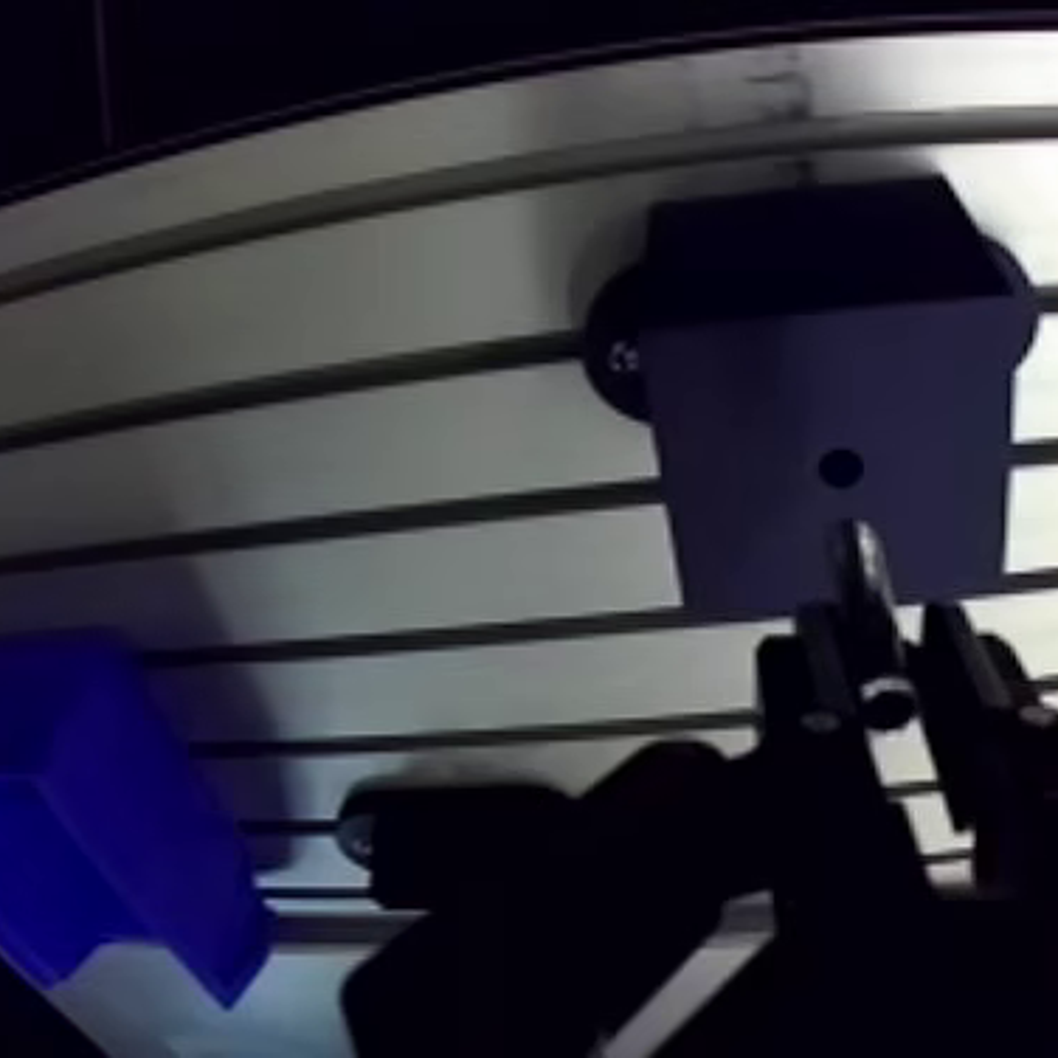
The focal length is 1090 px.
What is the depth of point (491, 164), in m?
0.258
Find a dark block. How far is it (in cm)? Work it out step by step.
Pixel: (837, 302)
Edge pixels: (651, 415), (1012, 379)
Size in the image = √((1012 - 651)² + (415 - 379)²) = 363 px
Real size ≈ 7.3 cm
Distance = focal length · real size / size in the image = 1090 · 7.3 / 363 = 21.9 cm
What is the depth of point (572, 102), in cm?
24.0
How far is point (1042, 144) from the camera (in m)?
0.245
